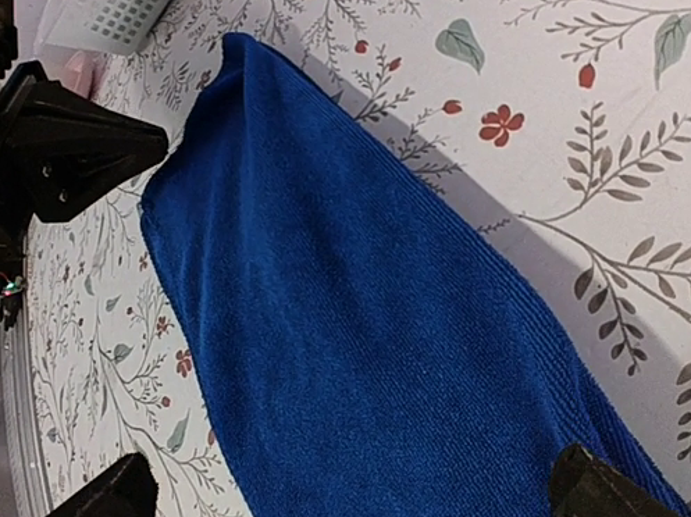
To line up with the long royal-blue cloth towel located at x=398, y=392, the gripper should sidestep right.
Horizontally, the gripper falls on this side of the floral table cover located at x=574, y=70 in the photo: left
The vertical direction in the image that takes the gripper away from the floral table cover located at x=574, y=70 is down.
The floral table cover located at x=574, y=70 is the target; the vertical direction the long royal-blue cloth towel located at x=398, y=392 needs to travel in the image is up.
